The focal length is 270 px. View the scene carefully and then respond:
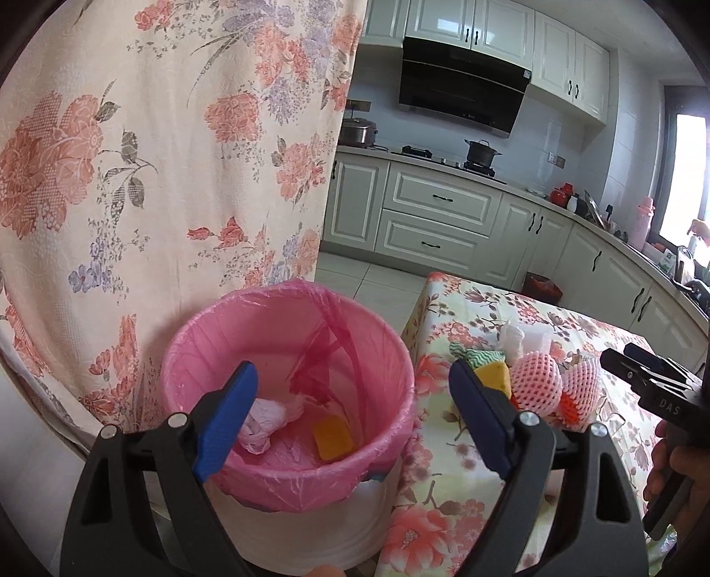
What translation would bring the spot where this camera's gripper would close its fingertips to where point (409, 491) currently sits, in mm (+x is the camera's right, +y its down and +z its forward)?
(53, 153, 75)

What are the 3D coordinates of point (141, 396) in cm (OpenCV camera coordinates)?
(-20.4, 10.0, 19.0)

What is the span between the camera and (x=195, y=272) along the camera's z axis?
297 millimetres

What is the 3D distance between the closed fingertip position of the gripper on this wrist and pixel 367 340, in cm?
19.1

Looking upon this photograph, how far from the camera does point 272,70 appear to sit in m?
0.277

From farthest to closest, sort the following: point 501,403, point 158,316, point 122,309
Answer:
point 158,316 > point 122,309 > point 501,403

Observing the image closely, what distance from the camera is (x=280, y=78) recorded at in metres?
0.314

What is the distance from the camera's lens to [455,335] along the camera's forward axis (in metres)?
0.412

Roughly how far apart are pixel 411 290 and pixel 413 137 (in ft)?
3.967

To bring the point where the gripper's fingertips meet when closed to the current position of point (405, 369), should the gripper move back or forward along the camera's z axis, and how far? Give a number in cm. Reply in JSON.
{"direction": "forward", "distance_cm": 11.1}

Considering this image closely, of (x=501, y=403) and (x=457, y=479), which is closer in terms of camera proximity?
(x=501, y=403)

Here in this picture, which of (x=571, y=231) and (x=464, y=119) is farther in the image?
(x=464, y=119)

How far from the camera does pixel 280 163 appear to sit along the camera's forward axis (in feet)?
1.353

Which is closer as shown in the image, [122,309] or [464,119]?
[122,309]

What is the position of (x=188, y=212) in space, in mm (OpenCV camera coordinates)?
(-185, -89, 258)

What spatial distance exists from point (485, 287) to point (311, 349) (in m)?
0.417

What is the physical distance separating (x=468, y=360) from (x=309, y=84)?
1.707 ft

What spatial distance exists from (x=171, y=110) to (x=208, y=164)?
3.38 inches

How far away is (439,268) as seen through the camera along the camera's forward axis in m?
1.809

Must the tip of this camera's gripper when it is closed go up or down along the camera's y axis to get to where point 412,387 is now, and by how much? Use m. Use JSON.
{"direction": "down", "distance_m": 0.047}

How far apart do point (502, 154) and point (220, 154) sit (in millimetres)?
2186

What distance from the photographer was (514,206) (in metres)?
1.463

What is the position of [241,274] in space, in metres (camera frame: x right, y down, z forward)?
(-0.165, -0.026, 0.379)

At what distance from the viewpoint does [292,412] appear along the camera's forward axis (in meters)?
0.377

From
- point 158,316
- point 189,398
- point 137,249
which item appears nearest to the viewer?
point 137,249

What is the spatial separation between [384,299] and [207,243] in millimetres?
1349

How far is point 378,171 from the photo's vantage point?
160.2 cm
